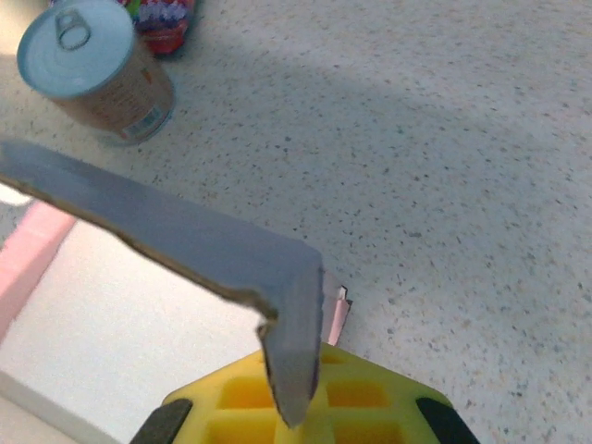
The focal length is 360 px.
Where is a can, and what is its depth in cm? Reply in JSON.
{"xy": [83, 57], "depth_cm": 21.9}
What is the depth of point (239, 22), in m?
0.292
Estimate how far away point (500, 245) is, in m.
0.220
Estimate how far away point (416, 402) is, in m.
0.062
